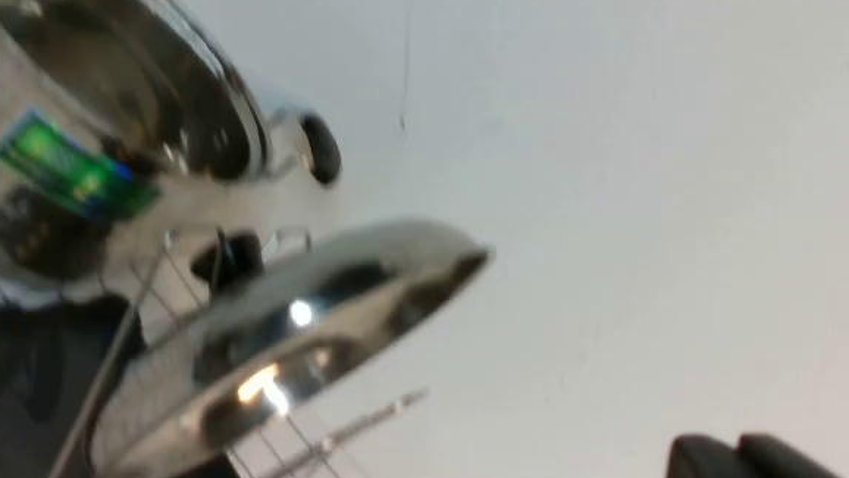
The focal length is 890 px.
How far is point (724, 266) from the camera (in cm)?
55.8
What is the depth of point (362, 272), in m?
0.35
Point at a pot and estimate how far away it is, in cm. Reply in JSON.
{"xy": [80, 122], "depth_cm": 43.5}
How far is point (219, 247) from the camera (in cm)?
43.6
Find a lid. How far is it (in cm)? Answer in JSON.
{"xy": [285, 333], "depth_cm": 33.5}
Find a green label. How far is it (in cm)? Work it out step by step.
Pixel: (87, 183)
Edge pixels: (7, 133), (139, 214)
Apparent size = sqrt((139 - 7)^2 + (214 - 133)^2) = 155 px
True size ≈ 7.8 cm
Distance from the camera = focal length * true size / apparent size = 890 * 7.8 / 155 = 44.8 cm
